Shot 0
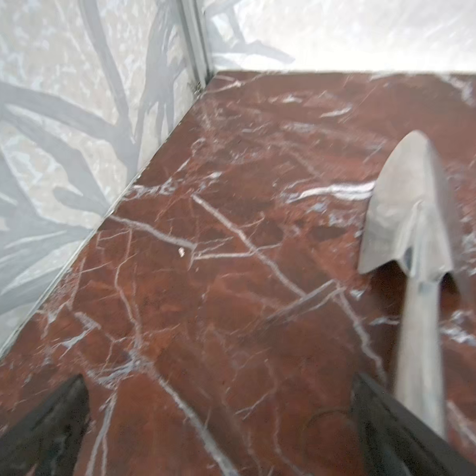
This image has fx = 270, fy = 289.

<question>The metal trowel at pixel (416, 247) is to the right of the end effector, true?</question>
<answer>yes</answer>
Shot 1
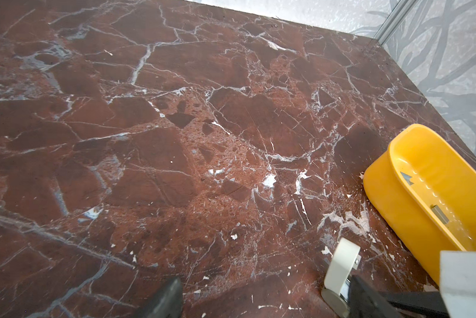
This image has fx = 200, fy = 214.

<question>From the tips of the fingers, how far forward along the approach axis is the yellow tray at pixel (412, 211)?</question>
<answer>approximately 12.4 cm</answer>
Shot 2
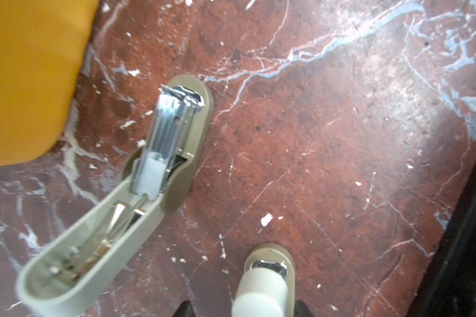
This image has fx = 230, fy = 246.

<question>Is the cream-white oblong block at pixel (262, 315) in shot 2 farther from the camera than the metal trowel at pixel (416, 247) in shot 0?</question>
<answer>no</answer>
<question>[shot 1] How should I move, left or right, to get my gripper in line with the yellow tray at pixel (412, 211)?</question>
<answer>right</answer>
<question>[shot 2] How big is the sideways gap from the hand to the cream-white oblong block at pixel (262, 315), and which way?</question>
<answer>right 0.8 cm</answer>
